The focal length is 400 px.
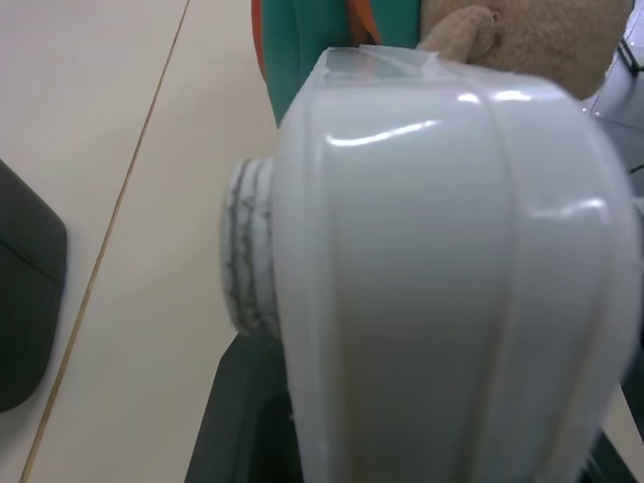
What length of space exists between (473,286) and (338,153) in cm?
2.3

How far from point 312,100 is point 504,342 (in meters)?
0.04

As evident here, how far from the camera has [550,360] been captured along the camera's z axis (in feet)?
0.17

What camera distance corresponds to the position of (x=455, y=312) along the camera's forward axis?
48 mm

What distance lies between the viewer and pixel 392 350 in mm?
47

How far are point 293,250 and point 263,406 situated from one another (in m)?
0.03

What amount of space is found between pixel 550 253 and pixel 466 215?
11 millimetres

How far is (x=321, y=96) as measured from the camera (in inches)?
2.15

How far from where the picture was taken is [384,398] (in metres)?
0.05

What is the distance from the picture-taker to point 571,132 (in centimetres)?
5.1

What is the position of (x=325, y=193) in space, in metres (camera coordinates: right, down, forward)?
(0.000, -0.006, 0.046)

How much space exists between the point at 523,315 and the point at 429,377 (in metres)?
0.01

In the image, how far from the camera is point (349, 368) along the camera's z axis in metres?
0.05

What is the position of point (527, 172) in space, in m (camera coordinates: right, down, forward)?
(0.026, -0.009, 0.050)

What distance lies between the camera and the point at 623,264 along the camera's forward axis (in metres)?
0.04

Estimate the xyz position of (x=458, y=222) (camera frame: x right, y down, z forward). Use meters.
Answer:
(0.017, -0.003, 0.050)

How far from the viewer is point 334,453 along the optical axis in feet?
0.17

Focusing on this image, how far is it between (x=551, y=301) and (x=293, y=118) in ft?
0.13
